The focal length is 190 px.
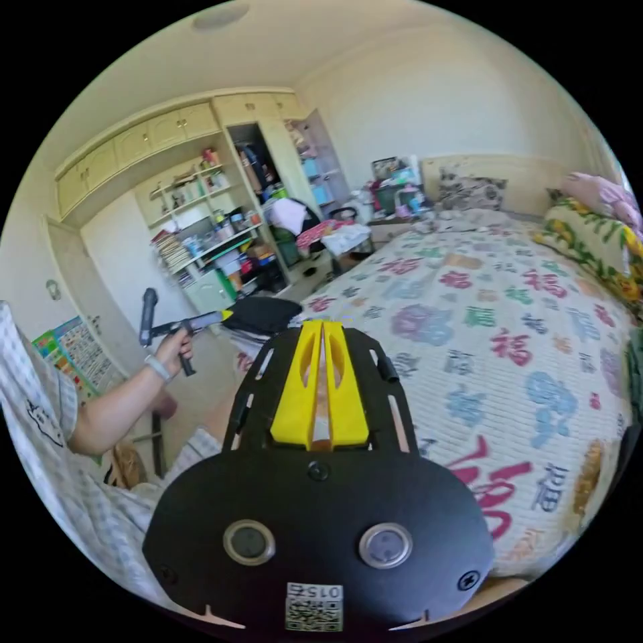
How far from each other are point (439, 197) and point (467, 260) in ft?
4.05

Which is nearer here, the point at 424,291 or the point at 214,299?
the point at 424,291

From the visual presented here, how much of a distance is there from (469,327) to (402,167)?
2.19 m

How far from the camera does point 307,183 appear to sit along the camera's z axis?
2.25 m

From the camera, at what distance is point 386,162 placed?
1.72 m

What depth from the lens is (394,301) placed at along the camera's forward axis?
2.237 ft

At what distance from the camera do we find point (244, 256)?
93.84 inches

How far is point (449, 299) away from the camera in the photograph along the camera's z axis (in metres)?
0.58

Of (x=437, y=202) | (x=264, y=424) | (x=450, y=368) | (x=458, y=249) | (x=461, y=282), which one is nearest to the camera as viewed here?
(x=264, y=424)

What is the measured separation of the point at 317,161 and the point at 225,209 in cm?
162.2

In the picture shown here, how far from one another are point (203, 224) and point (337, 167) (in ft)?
6.80

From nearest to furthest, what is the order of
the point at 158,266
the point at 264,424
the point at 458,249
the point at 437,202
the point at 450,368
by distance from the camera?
1. the point at 264,424
2. the point at 450,368
3. the point at 458,249
4. the point at 437,202
5. the point at 158,266

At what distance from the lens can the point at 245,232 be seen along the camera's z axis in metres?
2.07

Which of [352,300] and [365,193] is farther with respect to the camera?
[365,193]

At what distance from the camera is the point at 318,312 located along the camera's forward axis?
2.610 ft

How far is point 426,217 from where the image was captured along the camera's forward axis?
142.5 cm

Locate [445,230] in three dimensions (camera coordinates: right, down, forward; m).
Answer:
(0.956, -0.758, 1.186)

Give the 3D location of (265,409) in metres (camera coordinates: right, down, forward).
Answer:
(-0.023, 0.032, 0.067)

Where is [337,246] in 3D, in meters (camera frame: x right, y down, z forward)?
(0.114, -0.657, 1.443)

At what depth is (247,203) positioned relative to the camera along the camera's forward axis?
6.694 feet

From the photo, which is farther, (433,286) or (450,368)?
(433,286)

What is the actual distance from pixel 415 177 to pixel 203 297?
2.80m

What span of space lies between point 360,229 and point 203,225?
2024 mm
